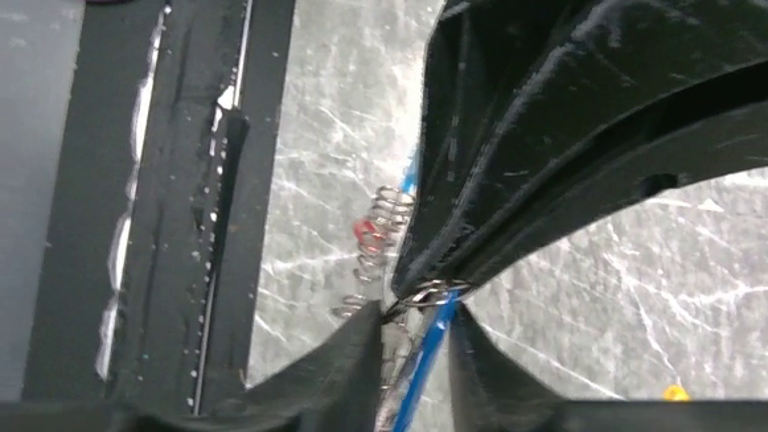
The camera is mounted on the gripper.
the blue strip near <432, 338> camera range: 5.6 inches
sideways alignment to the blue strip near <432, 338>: right by 0.2 inches
